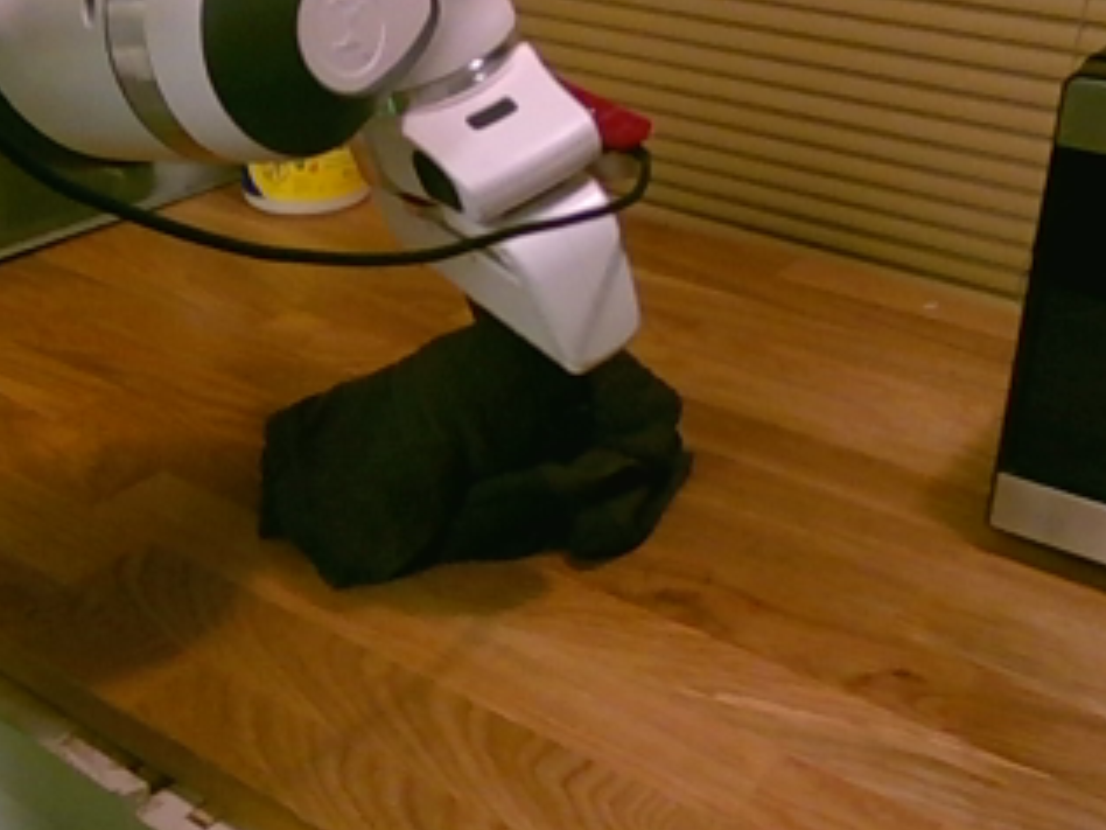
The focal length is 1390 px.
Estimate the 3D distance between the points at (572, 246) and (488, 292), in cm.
8.1
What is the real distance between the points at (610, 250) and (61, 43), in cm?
22.1
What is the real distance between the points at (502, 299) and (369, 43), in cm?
15.6
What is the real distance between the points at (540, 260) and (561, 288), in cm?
1.5
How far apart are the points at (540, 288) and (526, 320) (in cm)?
4.5
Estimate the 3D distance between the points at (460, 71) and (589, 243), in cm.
8.7
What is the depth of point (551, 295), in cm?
56.5
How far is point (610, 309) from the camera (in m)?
0.581
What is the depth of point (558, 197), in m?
0.562
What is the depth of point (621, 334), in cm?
58.9
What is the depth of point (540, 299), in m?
0.565
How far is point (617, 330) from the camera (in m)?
0.587
